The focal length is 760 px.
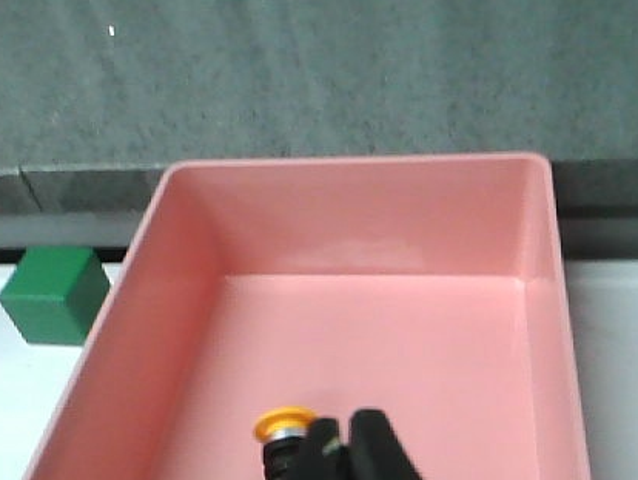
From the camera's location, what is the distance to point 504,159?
1.492ft

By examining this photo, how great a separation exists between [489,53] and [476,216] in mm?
149

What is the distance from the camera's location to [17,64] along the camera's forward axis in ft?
2.068

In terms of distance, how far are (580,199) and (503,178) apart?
56 mm

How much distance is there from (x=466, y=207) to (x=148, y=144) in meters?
0.219

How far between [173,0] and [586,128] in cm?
39.2

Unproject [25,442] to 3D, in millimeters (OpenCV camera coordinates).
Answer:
(-181, 125, 474)

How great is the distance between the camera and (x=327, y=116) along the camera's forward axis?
0.527 m

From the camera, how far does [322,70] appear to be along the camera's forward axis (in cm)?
57.5

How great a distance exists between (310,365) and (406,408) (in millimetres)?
70

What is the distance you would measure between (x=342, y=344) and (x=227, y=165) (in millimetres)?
136

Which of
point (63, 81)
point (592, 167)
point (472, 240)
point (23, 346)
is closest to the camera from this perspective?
point (592, 167)

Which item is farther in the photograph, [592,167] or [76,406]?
[592,167]

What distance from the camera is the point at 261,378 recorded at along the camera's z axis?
47.8 centimetres

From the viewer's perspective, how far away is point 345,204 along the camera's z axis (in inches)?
19.33

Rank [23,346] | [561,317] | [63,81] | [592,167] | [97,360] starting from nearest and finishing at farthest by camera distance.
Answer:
[561,317]
[97,360]
[592,167]
[23,346]
[63,81]

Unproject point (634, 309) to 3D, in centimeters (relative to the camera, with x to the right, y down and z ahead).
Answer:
(20.3, 4.5, 48.4)

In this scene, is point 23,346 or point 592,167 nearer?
point 592,167

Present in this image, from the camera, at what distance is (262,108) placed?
54.3 centimetres

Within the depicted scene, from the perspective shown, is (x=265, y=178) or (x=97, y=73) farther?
(x=97, y=73)

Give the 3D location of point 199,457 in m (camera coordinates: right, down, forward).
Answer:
(-0.069, 0.126, 0.441)

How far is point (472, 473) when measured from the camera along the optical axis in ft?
1.348

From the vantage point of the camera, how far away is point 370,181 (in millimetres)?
477
